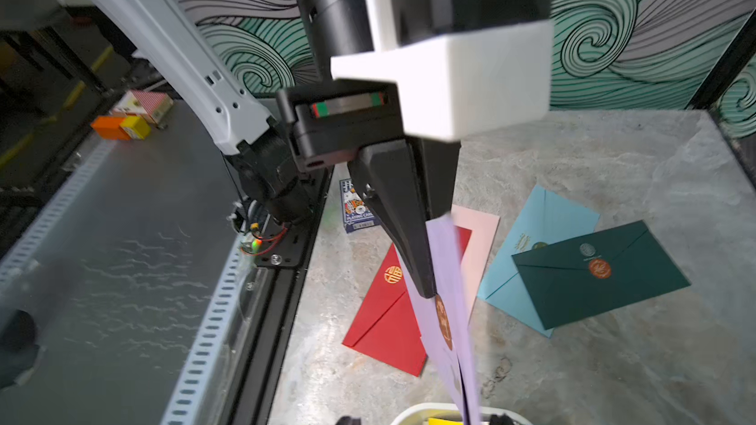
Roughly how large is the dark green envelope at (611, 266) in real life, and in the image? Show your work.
True size ≈ 20.4 cm
Edges: (529, 292), (664, 250)
Size in pixels = √((664 - 529)² + (292 - 250)²) = 141 px
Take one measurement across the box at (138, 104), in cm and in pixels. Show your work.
True size ≈ 9.9 cm
Edges: (120, 100), (167, 111)
Size in pixels = √((167 - 120)² + (111 - 100)²) = 48 px
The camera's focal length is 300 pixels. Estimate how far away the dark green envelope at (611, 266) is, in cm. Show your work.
Distance = focal length · true size / size in pixels = 300 · 20.4 / 141 = 43.4 cm
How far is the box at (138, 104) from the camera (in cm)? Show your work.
Distance = focal length · true size / size in pixels = 300 · 9.9 / 48 = 61.9 cm
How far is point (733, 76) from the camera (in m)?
0.559
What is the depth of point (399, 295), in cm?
42.5
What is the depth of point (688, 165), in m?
0.497
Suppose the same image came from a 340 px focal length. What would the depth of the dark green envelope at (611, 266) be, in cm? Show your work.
Distance = focal length · true size / size in pixels = 340 · 20.4 / 141 = 49.2 cm
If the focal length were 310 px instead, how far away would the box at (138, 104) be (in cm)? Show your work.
Distance = focal length · true size / size in pixels = 310 · 9.9 / 48 = 63.9 cm
